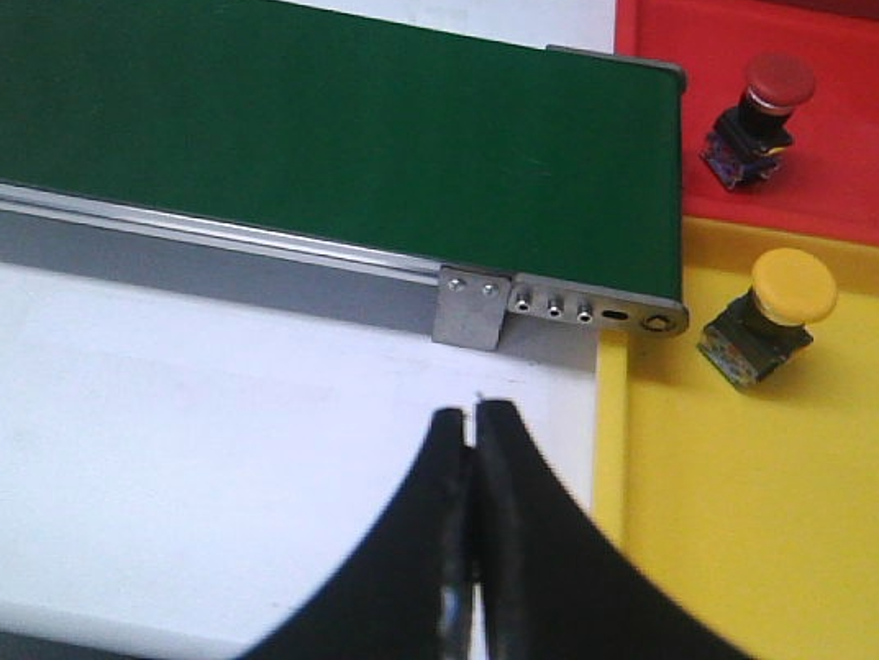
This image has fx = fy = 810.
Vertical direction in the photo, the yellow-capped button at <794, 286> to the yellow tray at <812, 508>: down.
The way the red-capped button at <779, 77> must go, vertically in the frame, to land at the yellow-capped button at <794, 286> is down.
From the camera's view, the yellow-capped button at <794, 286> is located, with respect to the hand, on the right.
